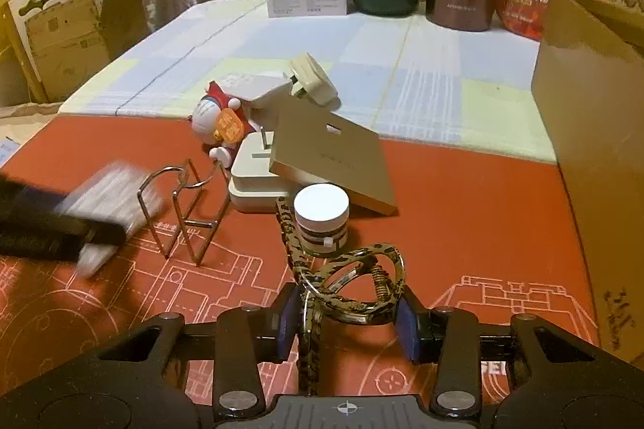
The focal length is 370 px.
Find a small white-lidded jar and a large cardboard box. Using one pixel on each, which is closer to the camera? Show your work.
Small white-lidded jar: pixel (321, 204), depth ≈ 20.8 cm
Large cardboard box: pixel (641, 108), depth ≈ 14.4 cm
Compare the depths: 14.4 < 20.8
Closer to the camera: large cardboard box
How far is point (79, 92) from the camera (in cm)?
40.8
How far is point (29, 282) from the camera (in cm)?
19.7
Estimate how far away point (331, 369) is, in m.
0.171
